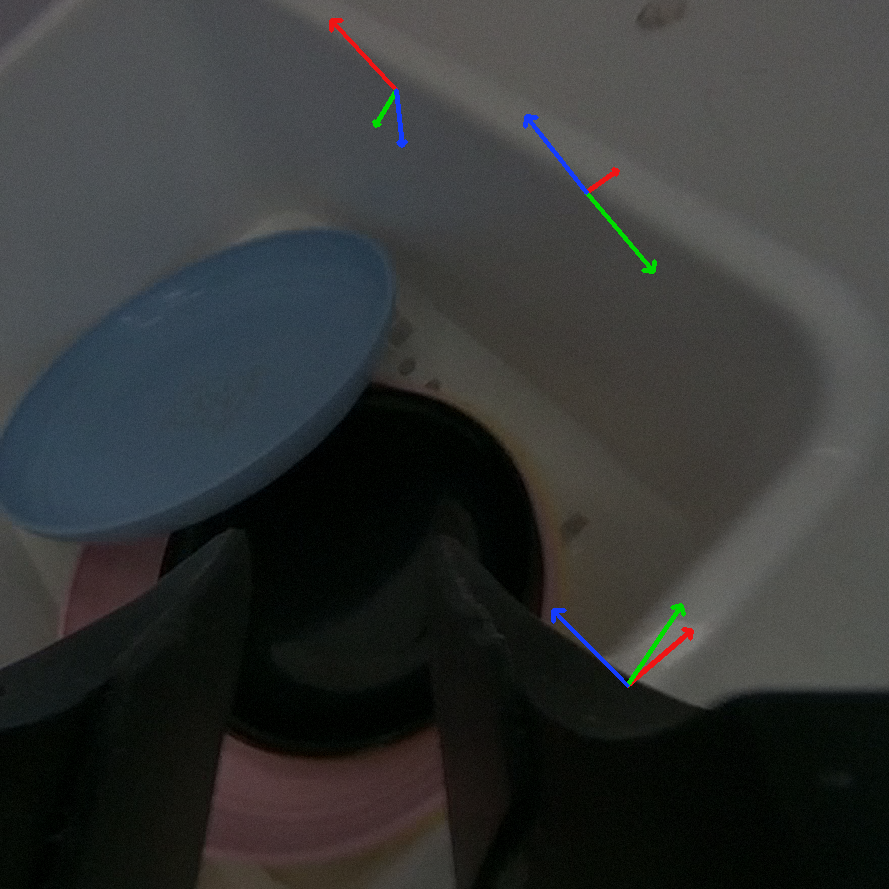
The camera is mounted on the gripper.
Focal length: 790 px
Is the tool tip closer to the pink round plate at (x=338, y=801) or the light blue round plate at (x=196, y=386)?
pink round plate
